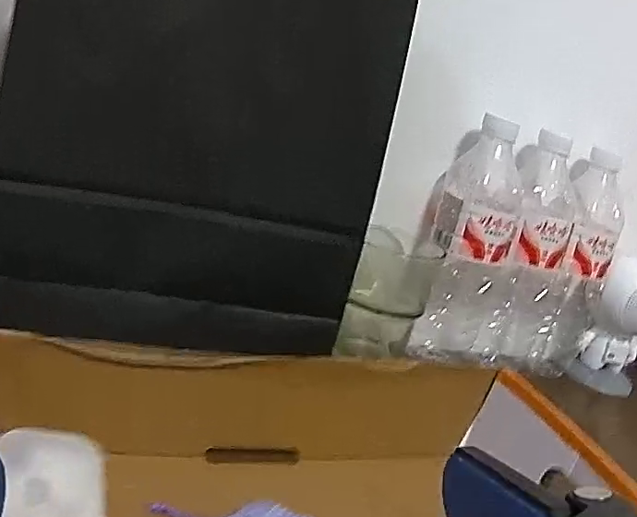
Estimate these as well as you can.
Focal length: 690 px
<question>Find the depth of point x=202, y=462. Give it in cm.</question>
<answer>Approx. 38.4 cm.</answer>
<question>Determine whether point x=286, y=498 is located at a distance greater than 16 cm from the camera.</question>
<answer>Yep.</answer>
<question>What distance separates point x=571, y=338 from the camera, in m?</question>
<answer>Approx. 0.661 m.</answer>
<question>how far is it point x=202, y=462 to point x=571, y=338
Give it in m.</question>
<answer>Approx. 0.428 m.</answer>
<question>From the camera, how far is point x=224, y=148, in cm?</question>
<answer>Approx. 42.9 cm.</answer>
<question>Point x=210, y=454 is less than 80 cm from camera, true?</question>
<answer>Yep.</answer>
